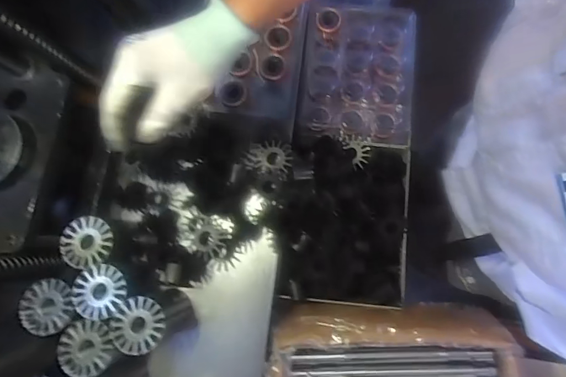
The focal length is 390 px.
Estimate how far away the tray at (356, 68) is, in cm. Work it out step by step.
Edge pixels: (354, 6), (354, 141)
Real span ≈ 19.2 cm
Apparent span = 141 - 6 = 135 px
Depth = focal length · real span / apparent span = 390 · 19.2 / 135 = 55.5 cm
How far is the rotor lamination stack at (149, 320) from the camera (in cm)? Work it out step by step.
Edge pixels: (113, 345), (183, 293)
Real span ≈ 9.7 cm
Apparent span = √((183 - 113)² + (345 - 293)²) = 87 px
Depth = focal length · real span / apparent span = 390 · 9.7 / 87 = 43.5 cm
